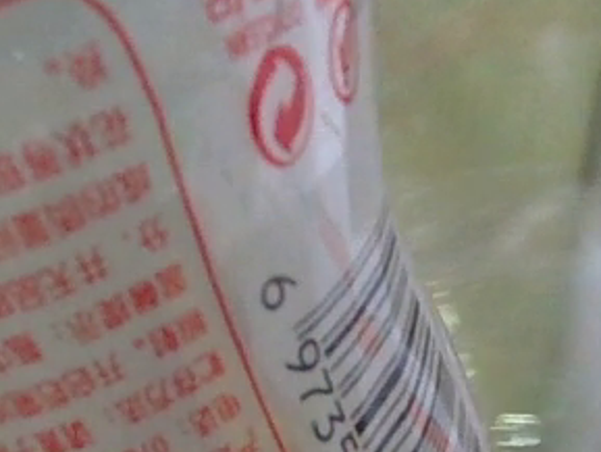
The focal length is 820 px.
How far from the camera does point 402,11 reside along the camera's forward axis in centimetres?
20.8

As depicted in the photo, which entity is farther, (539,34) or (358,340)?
(539,34)

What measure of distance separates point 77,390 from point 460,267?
18.0 centimetres

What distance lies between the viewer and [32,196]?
0.045 metres

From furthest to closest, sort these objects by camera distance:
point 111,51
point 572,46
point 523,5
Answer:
point 572,46 > point 523,5 > point 111,51

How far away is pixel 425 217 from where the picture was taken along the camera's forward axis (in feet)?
0.690

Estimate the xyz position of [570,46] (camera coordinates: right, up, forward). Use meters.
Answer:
(0.087, 0.058, 0.268)

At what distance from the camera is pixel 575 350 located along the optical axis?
0.807ft

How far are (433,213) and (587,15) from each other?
11.1cm

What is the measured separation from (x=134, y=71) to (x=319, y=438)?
26mm

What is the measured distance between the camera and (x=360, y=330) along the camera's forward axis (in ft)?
0.186

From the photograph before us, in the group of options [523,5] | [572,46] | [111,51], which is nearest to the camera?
[111,51]

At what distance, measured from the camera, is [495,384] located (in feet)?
0.748

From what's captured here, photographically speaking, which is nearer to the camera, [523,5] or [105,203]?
[105,203]

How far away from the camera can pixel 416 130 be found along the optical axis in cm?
21.0

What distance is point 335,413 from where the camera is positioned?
0.179ft

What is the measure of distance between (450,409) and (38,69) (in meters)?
0.040

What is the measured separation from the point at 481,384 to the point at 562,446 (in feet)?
0.122

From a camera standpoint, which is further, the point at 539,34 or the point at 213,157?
the point at 539,34

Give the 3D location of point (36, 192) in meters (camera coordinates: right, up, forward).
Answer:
(-0.015, 0.002, 0.045)

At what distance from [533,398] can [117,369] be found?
21.3 cm

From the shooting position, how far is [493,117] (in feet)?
0.768

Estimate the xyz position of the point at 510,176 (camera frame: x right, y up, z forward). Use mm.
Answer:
(60, 14, 239)
